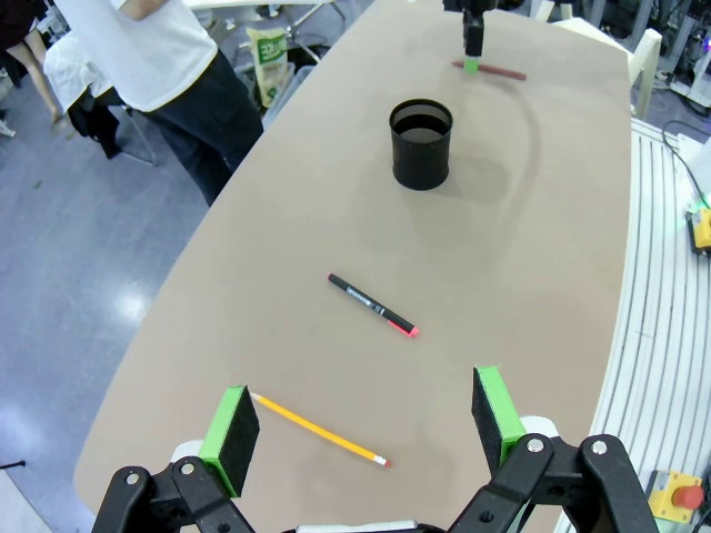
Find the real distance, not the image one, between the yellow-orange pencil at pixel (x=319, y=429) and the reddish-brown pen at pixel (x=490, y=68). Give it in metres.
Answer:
0.668
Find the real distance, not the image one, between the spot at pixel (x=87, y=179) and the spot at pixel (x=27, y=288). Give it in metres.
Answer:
0.776
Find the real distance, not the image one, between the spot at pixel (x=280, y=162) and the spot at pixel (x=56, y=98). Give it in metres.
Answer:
3.338
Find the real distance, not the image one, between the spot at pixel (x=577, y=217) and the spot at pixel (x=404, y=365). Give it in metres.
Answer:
0.323
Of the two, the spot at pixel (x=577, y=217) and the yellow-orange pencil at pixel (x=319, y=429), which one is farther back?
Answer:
spot at pixel (x=577, y=217)
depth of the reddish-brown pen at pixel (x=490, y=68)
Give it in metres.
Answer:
0.656
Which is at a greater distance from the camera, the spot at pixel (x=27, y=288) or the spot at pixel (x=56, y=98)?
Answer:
spot at pixel (x=56, y=98)
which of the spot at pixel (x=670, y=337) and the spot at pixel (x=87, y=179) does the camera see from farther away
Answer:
spot at pixel (x=87, y=179)
